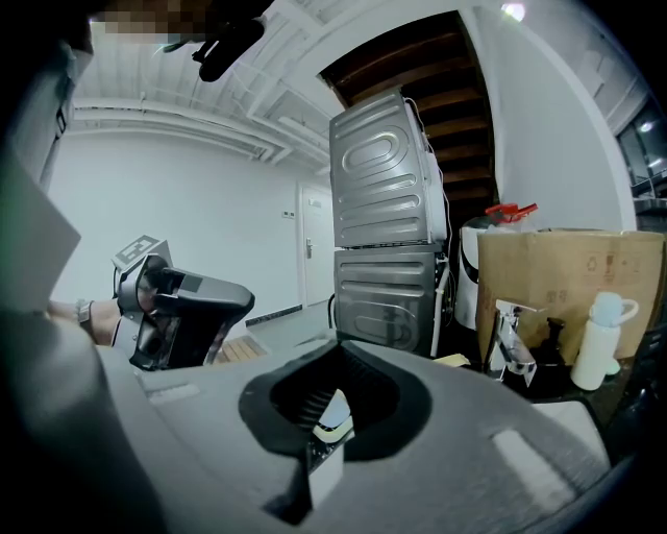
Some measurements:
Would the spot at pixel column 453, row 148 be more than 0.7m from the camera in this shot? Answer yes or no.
yes
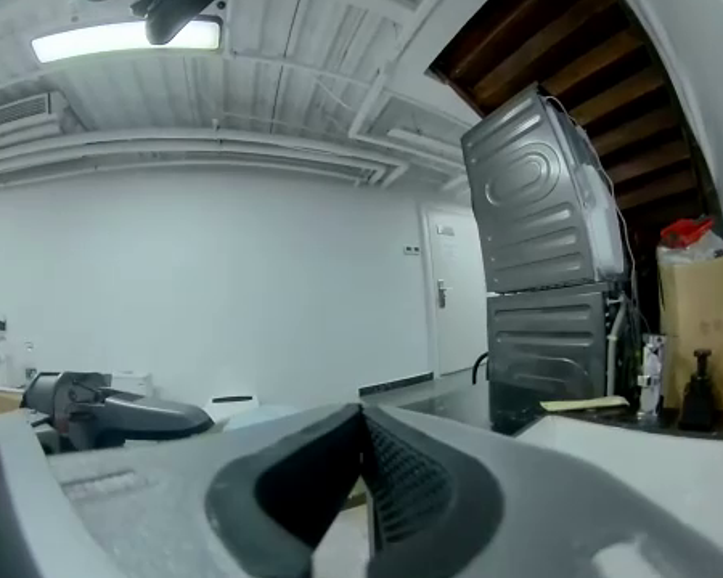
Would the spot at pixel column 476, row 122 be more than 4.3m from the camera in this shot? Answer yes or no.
no
